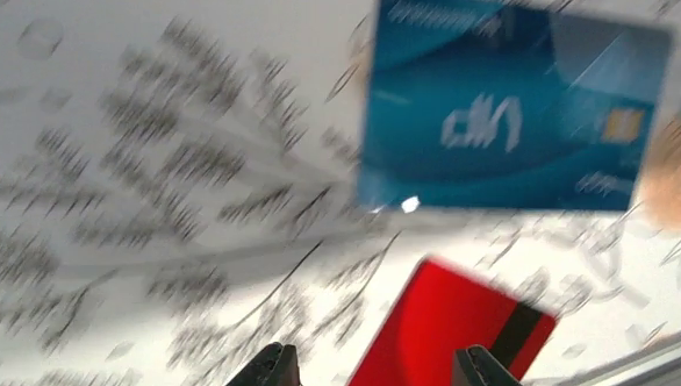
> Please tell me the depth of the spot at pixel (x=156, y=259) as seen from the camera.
4.7 inches.
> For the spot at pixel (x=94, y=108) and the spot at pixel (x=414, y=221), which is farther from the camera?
The spot at pixel (x=414, y=221).
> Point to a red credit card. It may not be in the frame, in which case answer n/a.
(x=429, y=347)
